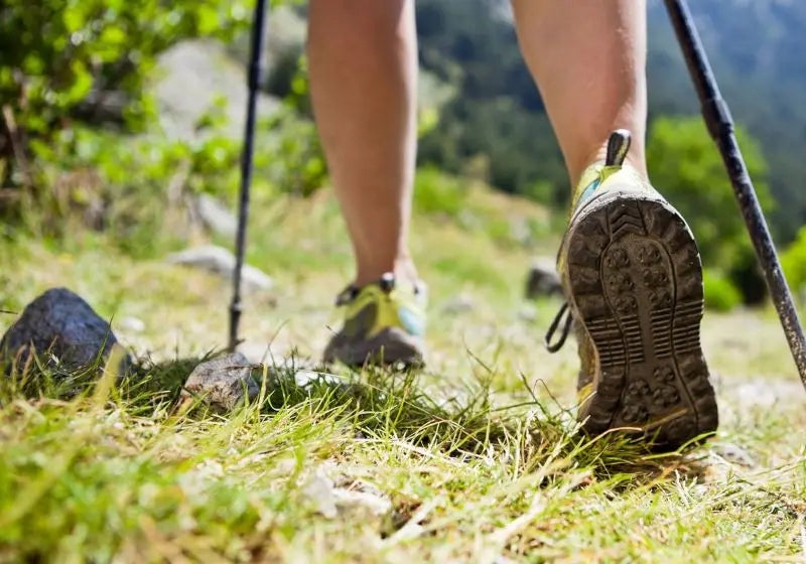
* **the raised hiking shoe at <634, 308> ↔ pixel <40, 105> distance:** 1.31m
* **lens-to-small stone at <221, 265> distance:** 1.99m
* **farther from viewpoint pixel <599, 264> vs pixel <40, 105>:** pixel <40, 105>
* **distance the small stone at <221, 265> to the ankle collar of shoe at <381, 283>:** 0.86m
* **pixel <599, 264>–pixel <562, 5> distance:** 0.26m
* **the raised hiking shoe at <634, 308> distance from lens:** 0.96m
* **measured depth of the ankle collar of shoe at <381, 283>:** 1.18m
